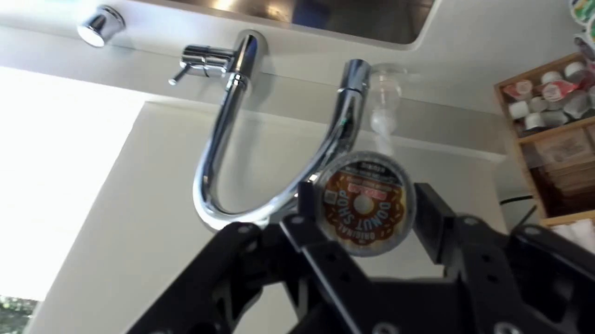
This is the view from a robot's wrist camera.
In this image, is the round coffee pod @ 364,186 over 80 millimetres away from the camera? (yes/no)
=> yes
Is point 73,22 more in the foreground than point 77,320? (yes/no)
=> no
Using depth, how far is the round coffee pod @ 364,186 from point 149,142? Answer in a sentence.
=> I get 491 millimetres.
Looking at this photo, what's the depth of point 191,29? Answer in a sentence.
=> It's 592 millimetres away.
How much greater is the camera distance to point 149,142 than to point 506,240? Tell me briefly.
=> Looks like 440 millimetres.
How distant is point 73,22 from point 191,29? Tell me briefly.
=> Roughly 214 millimetres in a straight line.
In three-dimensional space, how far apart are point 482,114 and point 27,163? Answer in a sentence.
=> The distance is about 910 millimetres.
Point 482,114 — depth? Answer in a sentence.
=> I'd estimate 666 millimetres.
